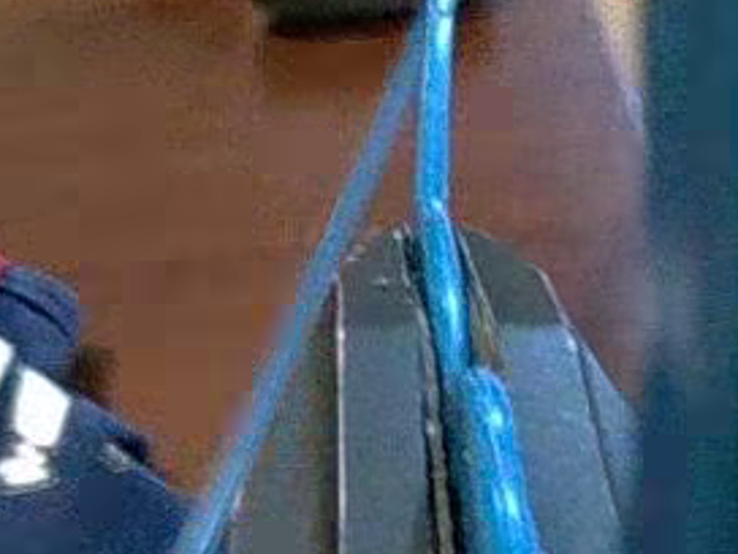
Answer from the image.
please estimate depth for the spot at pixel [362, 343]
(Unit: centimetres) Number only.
8.3
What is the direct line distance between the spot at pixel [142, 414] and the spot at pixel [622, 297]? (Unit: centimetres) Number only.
13.4
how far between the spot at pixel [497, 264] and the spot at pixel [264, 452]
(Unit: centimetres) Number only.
2.8
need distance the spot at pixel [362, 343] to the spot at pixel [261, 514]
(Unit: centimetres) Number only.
1.6
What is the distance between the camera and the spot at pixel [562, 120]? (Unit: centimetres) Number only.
36.4
